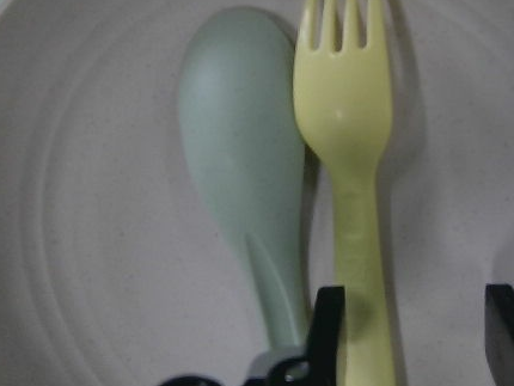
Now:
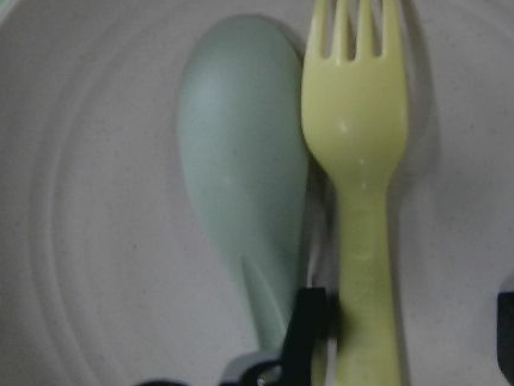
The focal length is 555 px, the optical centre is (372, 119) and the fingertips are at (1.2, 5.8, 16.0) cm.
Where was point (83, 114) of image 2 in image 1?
[71, 108]
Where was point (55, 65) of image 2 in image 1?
[44, 62]
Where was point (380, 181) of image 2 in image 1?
[369, 165]
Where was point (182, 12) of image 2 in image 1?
[169, 10]
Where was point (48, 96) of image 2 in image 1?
[37, 92]
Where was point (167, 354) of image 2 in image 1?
[156, 336]
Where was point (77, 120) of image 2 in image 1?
[66, 114]
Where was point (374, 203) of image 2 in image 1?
[364, 186]
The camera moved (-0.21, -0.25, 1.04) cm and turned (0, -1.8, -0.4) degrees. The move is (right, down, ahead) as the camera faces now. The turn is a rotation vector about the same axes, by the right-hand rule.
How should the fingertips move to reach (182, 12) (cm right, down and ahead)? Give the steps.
Match in image 1: (169, 10)
Lens distortion: small
Corrected for the turn = (169, 10) rotated by (0, 1.8, 0.4) degrees = (189, 10)
Disparity in x = 189 - 182 = 7 px, too small to triangulate
Estimated depth ≈ 14.5 cm
Right of the camera = (x - centre x) · depth / focal length = (182 - 372) · 14.5 / 555 = -5.0 cm
Down from the camera = (y - centre y) · depth / focal length = (12 - 119) · 14.5 / 555 = -2.8 cm
From the fingertips = (right, down, depth) - fingertips = (-5.0, -2.8, 14.5) - (1.2, 5.8, 16.0) = (-6.2, -8.6, -1.5) cm
Between the fingers? no
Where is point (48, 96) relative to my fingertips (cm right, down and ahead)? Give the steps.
Match in image 1: (37, 92)
Lens distortion: small
Corrected for the turn = (37, 92) rotated by (0, 1.8, 0.4) degrees = (61, 90)
Disparity in x = 61 - 48 = 13 px
Pixels from centre = 61 - 372 = -311 px
Depth = (focal length · move right - pixels from centre · move ahead) / disparity = (555 · (-0.21) - (-311) · 1.04) / 13 = (-116.55 - (-323.44)) / 13 = 206.89 / 13 = 15.9 cm
Right of the camera = (x - centre x) · depth / focal length = (48 - 372) · 15.9 / 555 = -9.3 cm
Down from the camera = (y - centre y) · depth / focal length = (96 - 119) · 15.9 / 555 = -0.7 cm
From the fingertips = (right, down, depth) - fingertips = (-9.3, -0.7, 15.9) - (1.2, 5.8, 16.0) = (-10.5, -6.5, -0.1) cm
Between the fingers? no
